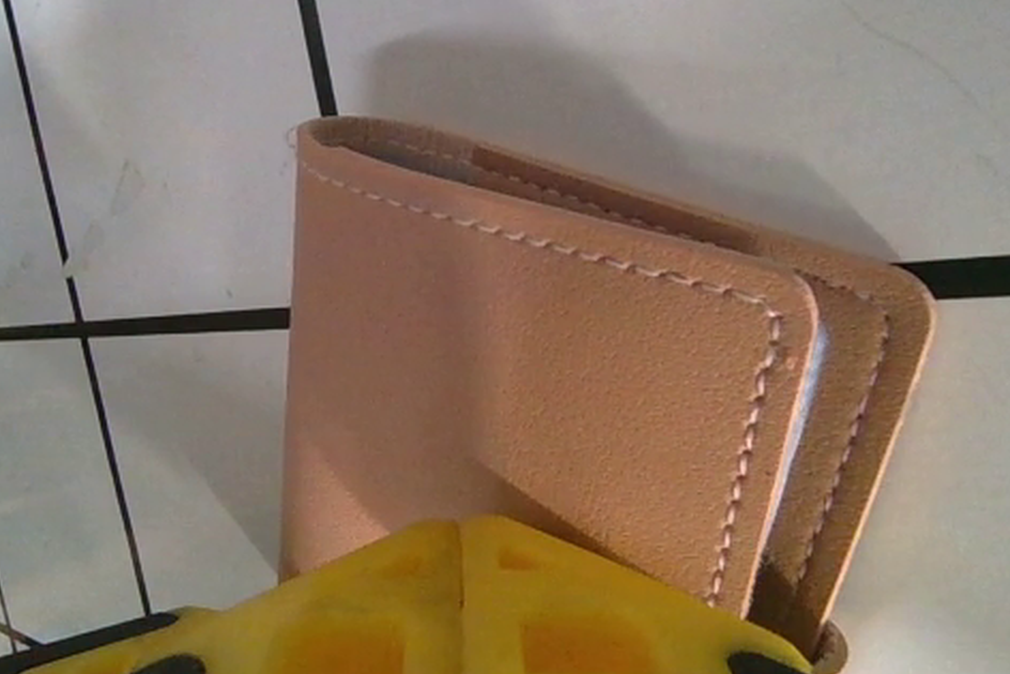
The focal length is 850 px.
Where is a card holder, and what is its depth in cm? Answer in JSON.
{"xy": [662, 381], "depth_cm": 7.9}
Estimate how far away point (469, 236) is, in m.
0.089
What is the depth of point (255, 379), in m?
0.160
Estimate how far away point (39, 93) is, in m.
0.193
